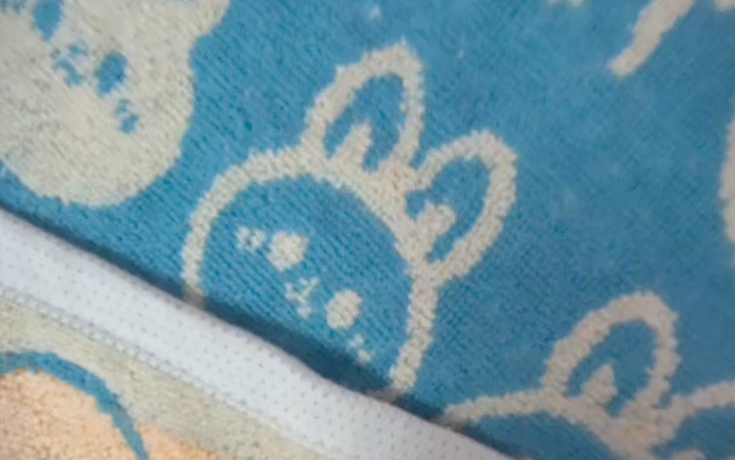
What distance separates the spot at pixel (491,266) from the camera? It's about 103 millimeters away.
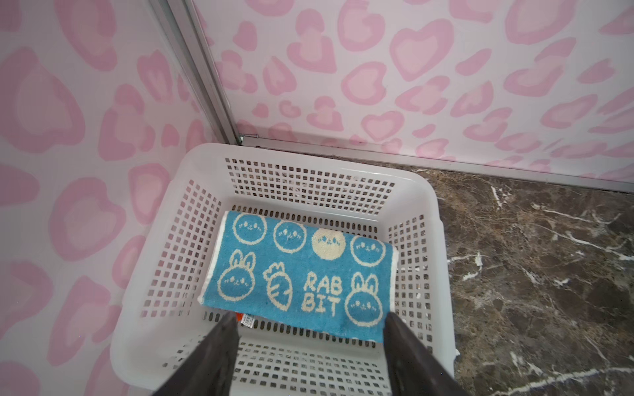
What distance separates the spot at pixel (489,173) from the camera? It's about 435 millimeters away.
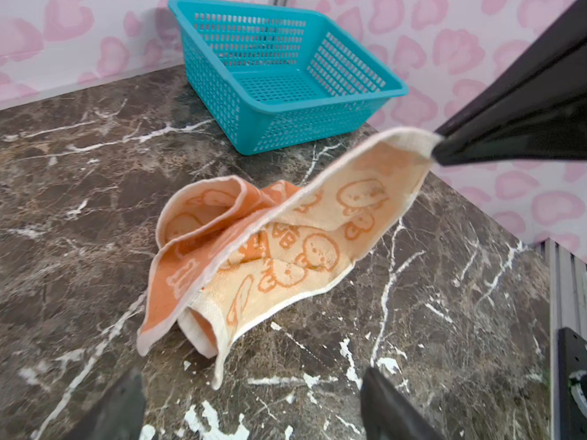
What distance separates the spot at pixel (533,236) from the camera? It's about 678 millimeters away.
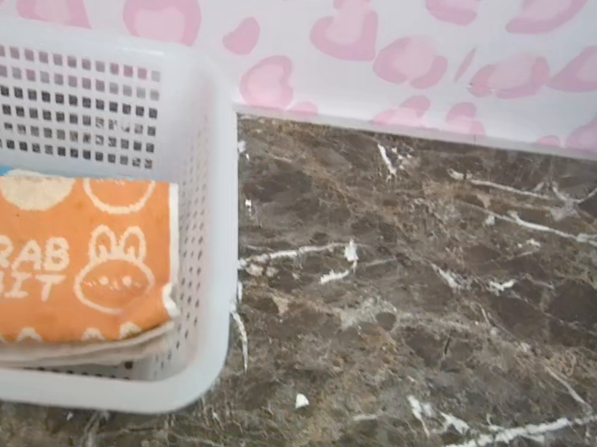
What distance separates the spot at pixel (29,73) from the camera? It's about 353 millimeters away.
